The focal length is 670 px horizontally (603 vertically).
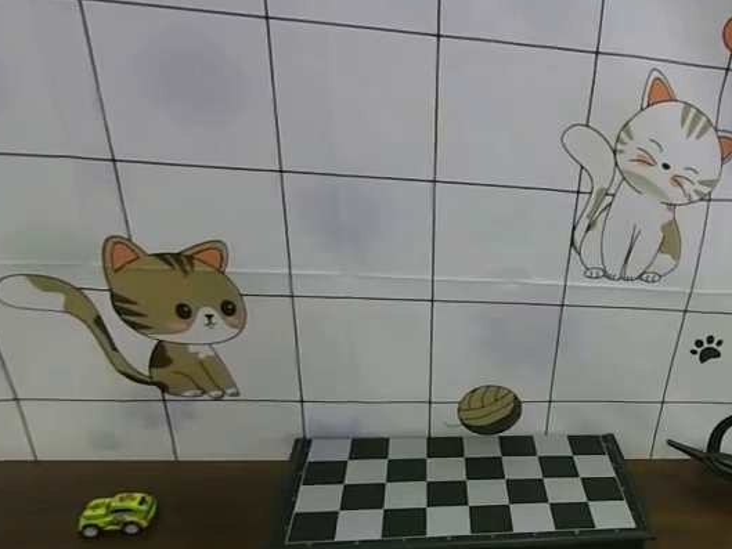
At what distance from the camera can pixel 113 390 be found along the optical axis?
675 millimetres

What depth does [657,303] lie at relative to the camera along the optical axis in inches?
22.79

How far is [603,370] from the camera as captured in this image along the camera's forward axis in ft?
2.014

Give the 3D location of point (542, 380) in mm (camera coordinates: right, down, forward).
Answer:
(166, 113, 625)

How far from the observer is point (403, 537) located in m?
0.530

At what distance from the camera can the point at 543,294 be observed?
58.9 centimetres

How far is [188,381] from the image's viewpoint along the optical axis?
2.200 feet

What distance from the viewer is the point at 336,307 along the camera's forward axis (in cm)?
61.9

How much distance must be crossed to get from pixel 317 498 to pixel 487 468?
0.151m

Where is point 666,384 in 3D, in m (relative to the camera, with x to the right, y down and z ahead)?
(0.295, 0.120, 0.614)

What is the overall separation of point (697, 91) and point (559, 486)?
0.399 meters

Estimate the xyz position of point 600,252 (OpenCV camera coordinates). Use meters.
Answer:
(0.202, -0.024, 0.564)

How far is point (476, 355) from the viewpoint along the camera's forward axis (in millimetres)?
623

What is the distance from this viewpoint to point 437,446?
64.3 centimetres

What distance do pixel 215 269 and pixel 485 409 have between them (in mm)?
277
